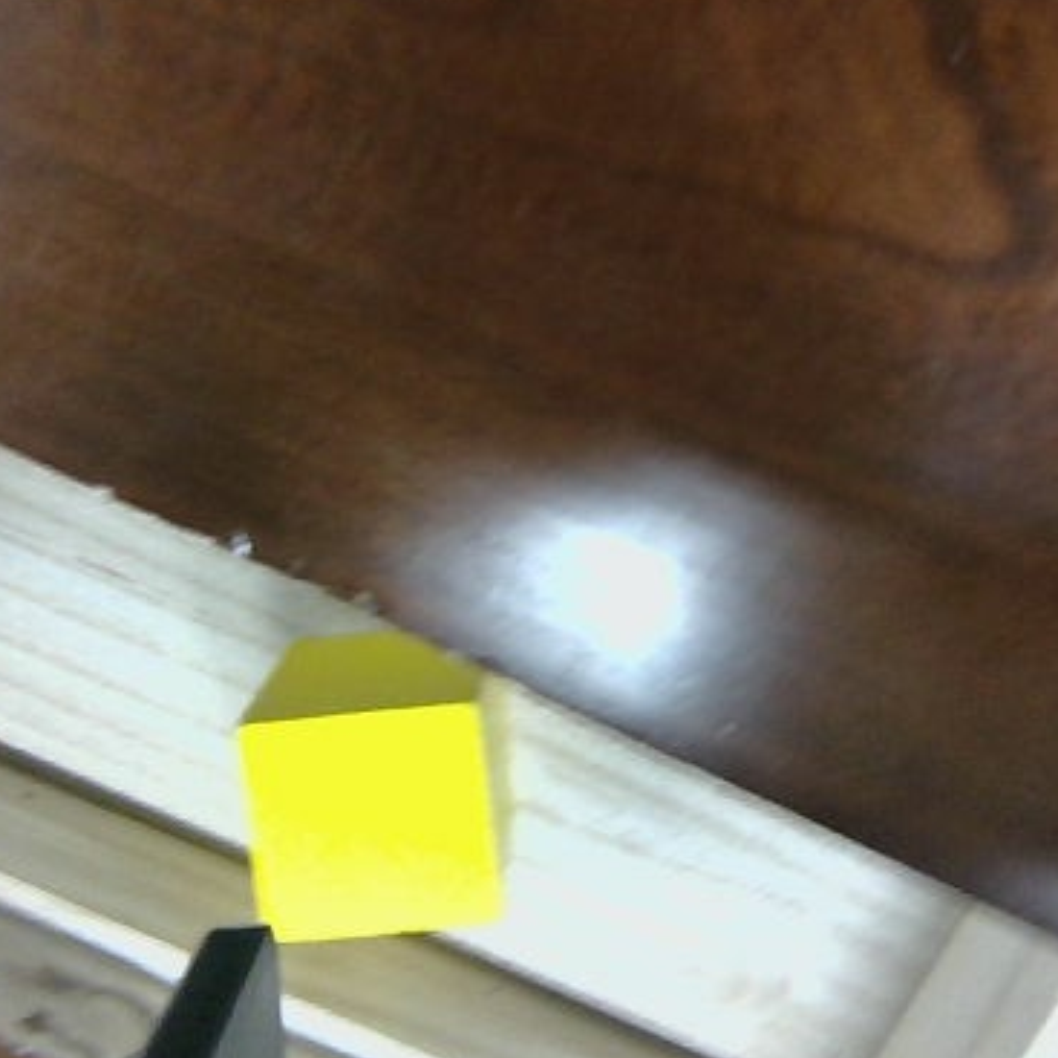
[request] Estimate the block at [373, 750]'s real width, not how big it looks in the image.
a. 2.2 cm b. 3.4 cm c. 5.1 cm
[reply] c
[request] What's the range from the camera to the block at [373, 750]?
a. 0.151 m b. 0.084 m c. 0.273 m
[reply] c
